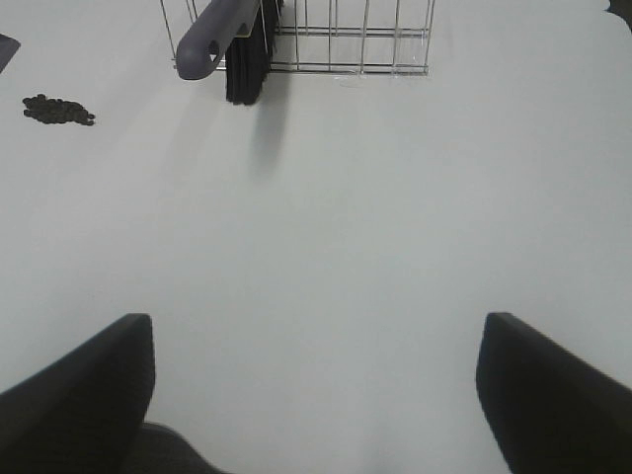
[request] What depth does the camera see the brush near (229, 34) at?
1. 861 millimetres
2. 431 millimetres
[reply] 2
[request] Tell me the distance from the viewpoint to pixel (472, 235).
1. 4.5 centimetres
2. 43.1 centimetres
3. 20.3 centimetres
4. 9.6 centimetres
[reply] 2
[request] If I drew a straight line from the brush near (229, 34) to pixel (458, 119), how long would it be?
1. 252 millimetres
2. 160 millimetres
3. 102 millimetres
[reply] 1
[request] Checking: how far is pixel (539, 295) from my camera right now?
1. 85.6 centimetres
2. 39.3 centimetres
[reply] 2
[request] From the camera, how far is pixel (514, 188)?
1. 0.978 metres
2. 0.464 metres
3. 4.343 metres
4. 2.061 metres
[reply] 2
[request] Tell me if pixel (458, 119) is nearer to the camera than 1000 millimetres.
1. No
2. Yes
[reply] 2
